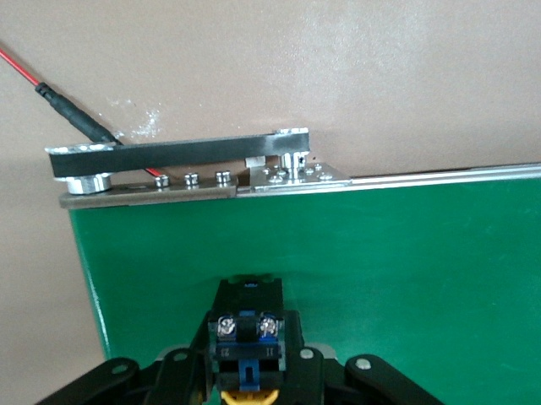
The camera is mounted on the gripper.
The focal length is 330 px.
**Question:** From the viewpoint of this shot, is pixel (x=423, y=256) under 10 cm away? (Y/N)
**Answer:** N

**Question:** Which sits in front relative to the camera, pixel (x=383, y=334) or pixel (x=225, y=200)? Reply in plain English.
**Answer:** That would be pixel (x=225, y=200).

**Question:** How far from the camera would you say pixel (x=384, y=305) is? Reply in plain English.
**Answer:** 17.3 cm or so.

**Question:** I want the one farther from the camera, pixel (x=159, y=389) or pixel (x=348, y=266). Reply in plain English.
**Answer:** Pixel (x=348, y=266) is further.

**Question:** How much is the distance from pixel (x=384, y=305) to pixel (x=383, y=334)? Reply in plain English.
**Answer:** The distance is about 1.8 cm.

